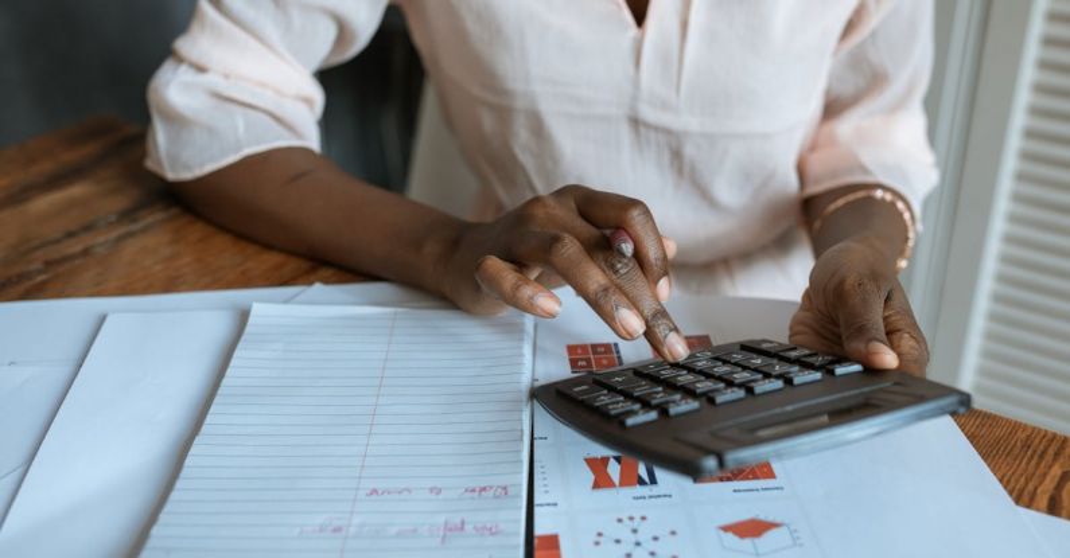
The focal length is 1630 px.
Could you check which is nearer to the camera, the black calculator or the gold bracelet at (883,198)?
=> the black calculator
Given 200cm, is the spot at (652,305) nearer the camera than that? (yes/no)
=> Yes
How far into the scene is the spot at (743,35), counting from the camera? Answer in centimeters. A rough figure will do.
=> I'd estimate 95cm.
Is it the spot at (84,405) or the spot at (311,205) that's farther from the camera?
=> The spot at (311,205), it's more distant.
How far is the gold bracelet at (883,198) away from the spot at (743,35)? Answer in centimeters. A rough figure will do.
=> 13cm or so.
